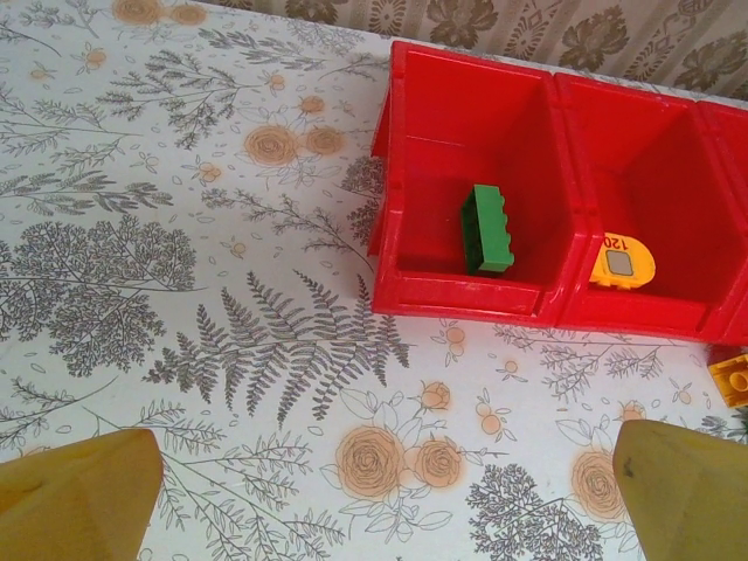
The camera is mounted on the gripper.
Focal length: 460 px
end effector tip to the smooth yellow lego near x=728, y=373 distance: 346 mm.
end effector tip to the green lego near x=486, y=240 distance: 233 mm.
